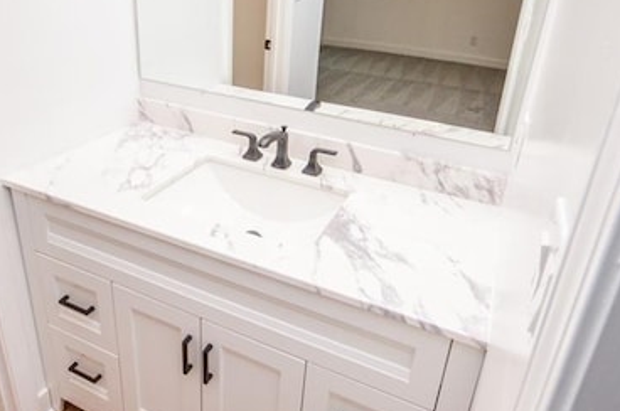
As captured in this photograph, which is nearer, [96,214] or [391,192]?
[96,214]

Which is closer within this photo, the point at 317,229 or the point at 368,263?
the point at 368,263

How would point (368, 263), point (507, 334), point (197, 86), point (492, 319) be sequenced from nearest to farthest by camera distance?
1. point (507, 334)
2. point (492, 319)
3. point (368, 263)
4. point (197, 86)

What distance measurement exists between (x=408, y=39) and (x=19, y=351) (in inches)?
56.2

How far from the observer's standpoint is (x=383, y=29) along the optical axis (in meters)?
1.31

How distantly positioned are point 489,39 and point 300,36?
57cm

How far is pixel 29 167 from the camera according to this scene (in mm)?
1219

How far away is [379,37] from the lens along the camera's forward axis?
4.35 ft

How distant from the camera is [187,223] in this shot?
1.06m

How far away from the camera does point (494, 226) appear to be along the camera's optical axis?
1.14 meters

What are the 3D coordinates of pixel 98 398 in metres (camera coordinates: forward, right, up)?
(1.42, -0.63, -0.56)

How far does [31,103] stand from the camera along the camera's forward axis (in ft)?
3.84

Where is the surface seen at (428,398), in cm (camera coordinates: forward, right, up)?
(93, 22, -35)

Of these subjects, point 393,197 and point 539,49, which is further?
point 393,197

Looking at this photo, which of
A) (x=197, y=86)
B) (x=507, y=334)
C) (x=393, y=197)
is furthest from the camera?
(x=197, y=86)

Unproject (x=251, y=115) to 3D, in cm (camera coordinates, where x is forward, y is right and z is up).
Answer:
(146, -19, 30)

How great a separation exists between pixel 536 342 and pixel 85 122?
135 centimetres

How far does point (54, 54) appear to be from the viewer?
1.20 meters

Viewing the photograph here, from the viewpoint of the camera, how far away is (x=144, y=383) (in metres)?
1.30

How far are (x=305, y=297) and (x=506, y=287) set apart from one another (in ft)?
1.21

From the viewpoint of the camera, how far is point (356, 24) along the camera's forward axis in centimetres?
134

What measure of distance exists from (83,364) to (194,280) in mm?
605

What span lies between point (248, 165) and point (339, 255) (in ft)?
1.66
